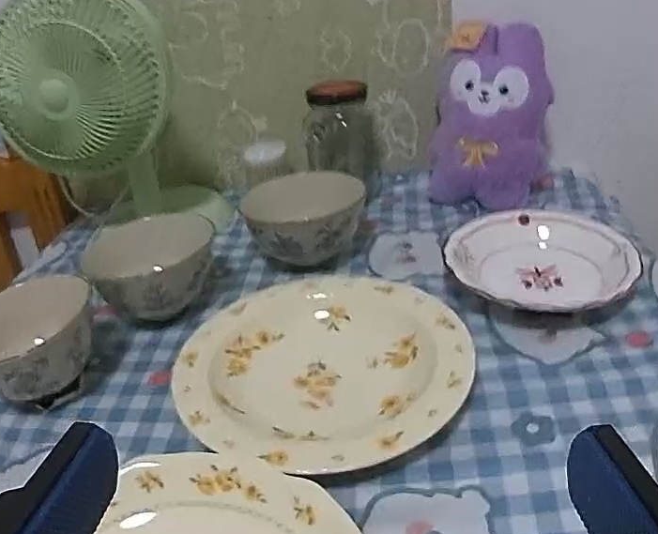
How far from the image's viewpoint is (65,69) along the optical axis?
48.5 cm

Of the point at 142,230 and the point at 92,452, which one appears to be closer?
the point at 92,452

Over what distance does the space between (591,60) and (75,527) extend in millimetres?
743

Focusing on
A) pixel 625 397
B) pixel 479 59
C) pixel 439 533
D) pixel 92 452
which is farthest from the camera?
pixel 479 59

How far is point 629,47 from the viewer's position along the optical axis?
24.88 inches

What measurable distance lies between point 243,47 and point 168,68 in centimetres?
18.6

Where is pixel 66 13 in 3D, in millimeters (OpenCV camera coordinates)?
(-247, -237, 465)

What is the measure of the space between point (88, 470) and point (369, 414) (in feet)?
0.947

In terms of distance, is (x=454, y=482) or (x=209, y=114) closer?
(x=454, y=482)

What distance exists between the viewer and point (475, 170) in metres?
0.611

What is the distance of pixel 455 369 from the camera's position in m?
0.360

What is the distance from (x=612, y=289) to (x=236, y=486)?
332 mm

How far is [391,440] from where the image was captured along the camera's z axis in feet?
1.032

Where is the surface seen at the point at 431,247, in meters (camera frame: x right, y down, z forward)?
(0.101, -0.019, 0.566)

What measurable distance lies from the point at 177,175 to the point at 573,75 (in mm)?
543

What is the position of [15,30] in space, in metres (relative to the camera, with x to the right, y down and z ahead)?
(-0.309, -0.232, 0.474)

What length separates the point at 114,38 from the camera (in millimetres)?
479

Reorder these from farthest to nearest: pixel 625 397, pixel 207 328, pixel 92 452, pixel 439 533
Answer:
pixel 207 328, pixel 625 397, pixel 439 533, pixel 92 452

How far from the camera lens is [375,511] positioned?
12.06 inches

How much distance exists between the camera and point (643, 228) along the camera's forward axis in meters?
0.752

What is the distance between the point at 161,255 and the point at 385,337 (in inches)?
9.44

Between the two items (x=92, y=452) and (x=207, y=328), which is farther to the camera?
(x=207, y=328)

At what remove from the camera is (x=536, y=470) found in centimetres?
31.3
